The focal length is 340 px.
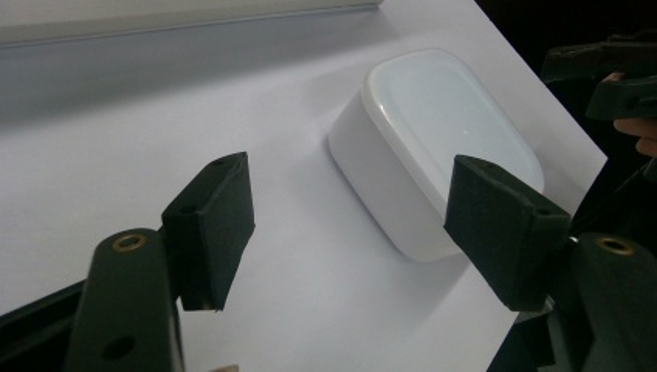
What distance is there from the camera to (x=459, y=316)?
22.6 cm

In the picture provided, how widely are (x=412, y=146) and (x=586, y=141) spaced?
417 mm

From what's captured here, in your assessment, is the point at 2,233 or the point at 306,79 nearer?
the point at 2,233

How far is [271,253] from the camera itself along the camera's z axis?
18.4cm

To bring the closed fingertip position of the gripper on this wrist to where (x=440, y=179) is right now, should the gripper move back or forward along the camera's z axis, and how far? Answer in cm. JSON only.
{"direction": "forward", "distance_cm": 7.2}

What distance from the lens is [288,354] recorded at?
166 mm

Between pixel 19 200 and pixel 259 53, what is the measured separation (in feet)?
0.547

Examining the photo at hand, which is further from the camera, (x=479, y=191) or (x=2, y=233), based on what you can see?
(x=2, y=233)

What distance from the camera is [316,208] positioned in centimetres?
21.1

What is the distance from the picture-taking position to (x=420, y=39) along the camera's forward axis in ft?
1.202

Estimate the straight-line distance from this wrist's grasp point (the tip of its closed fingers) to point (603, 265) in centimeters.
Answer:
6.8

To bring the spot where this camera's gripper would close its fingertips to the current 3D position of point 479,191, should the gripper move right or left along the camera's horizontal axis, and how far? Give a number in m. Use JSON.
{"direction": "right", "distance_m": 0.036}

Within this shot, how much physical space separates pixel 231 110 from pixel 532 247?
0.185 metres

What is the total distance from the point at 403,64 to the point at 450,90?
0.126 ft

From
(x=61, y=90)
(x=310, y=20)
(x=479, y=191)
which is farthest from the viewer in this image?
(x=310, y=20)

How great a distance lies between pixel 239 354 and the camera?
15.6cm

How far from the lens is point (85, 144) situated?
164mm

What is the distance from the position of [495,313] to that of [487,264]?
0.188m

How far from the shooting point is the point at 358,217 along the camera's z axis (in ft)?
0.732

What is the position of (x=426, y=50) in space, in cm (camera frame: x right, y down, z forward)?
(6.7, -9.2, 22.8)

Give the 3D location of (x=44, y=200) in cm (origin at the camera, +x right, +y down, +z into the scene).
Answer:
(-12.5, 0.6, 14.6)

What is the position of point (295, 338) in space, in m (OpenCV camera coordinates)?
(-0.017, 0.077, 0.170)

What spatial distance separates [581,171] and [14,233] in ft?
1.695

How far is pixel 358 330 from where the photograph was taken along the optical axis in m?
0.188

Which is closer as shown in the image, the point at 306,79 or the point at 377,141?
the point at 377,141

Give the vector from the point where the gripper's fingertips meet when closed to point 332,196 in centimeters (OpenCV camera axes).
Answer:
(-0.2, 1.1, 11.3)

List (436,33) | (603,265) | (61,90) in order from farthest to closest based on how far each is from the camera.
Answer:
(436,33) > (61,90) > (603,265)
